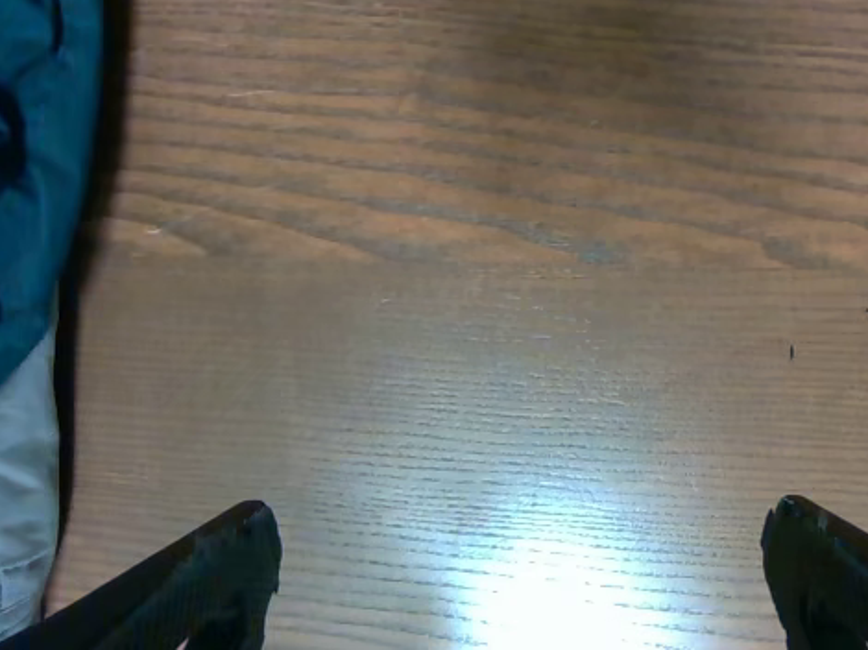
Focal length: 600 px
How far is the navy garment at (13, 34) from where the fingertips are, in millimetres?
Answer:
Around 273 millimetres to the navy garment at (13, 34).
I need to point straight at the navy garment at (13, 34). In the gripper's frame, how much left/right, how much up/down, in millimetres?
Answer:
It's 193 millimetres left and 70 millimetres up.
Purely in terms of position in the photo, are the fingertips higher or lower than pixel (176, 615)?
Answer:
The fingertips are higher in the photo.
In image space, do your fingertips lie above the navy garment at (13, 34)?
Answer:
No.
